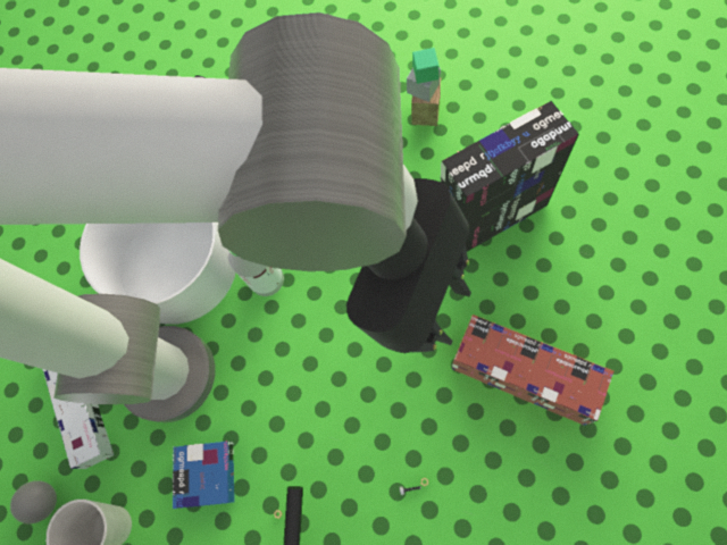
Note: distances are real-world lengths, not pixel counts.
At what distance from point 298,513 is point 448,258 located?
448mm

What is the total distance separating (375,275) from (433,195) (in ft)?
0.265

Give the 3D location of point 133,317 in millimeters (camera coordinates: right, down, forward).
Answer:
(-274, 53, 714)

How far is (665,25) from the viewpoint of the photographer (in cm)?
102.7

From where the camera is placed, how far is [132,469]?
872mm

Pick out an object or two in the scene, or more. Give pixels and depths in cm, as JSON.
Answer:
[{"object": "box", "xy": [533, 370], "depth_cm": 78.9}, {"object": "ball", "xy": [33, 502], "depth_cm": 81.9}, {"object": "cube", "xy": [425, 66], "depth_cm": 88.2}]

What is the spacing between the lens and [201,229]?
3.226 feet

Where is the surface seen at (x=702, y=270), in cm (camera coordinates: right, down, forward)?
(50.8, -0.3, 88.1)

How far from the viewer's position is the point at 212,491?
82.3 cm

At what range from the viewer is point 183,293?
0.838 meters

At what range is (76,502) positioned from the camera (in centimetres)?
77.5

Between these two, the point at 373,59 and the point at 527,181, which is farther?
the point at 527,181

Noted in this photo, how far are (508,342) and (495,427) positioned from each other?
0.426ft

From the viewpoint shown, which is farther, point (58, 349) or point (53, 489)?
point (53, 489)

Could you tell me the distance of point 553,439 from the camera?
82.6cm

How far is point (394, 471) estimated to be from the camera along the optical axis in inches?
32.83

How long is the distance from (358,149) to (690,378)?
0.732 m
